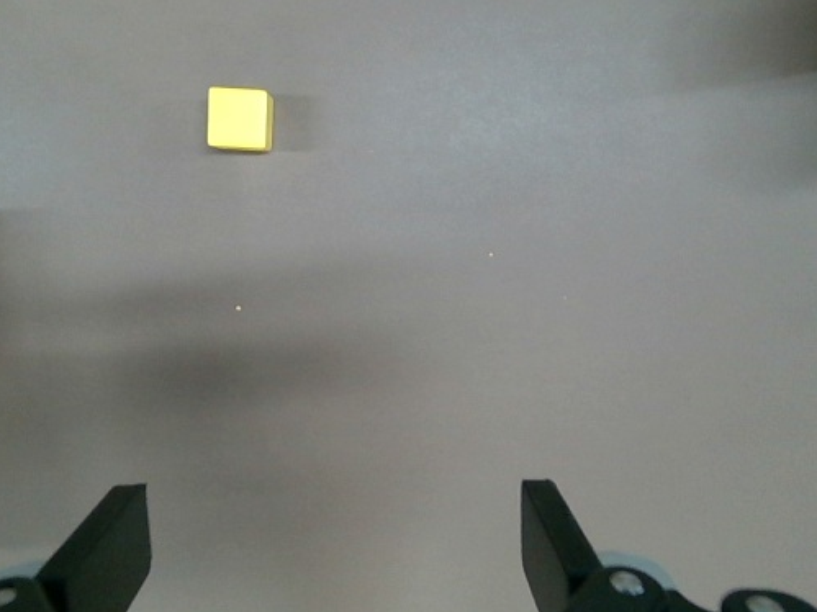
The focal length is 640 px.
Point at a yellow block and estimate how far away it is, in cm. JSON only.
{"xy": [239, 120], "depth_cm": 54.0}
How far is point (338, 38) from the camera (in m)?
0.58
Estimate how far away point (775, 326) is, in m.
0.60
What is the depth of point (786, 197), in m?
0.58
